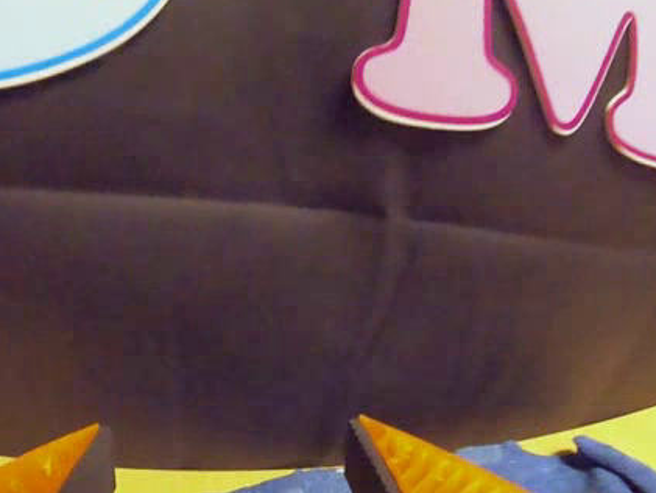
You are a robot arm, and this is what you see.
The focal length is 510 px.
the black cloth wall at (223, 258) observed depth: 0.32 metres.
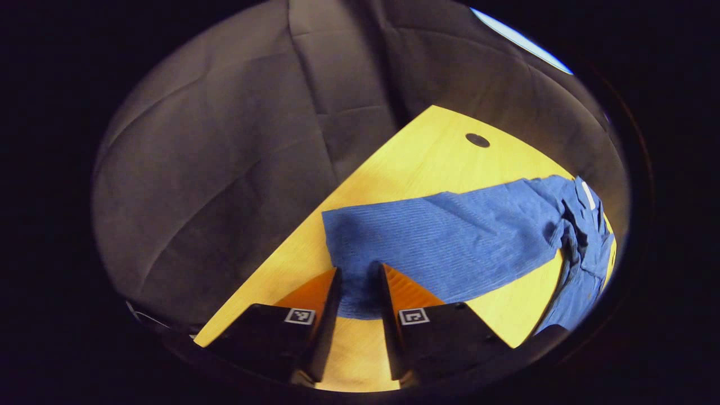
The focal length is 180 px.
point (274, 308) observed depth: 0.07 metres.
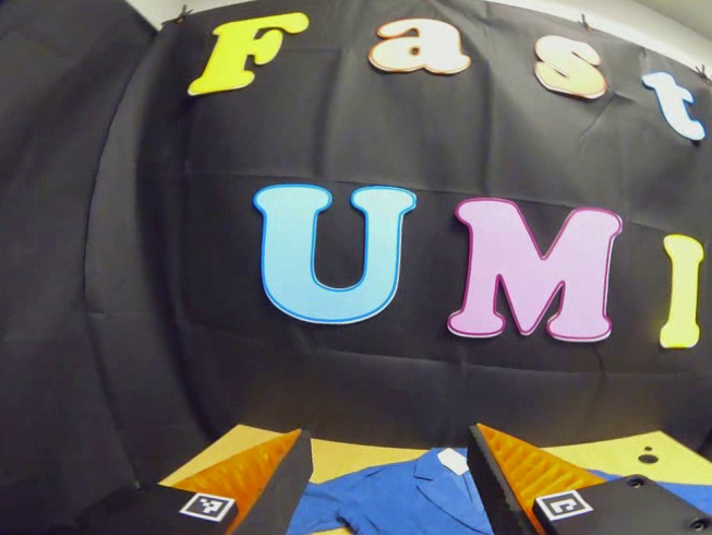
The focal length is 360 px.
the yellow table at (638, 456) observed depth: 0.56 metres.
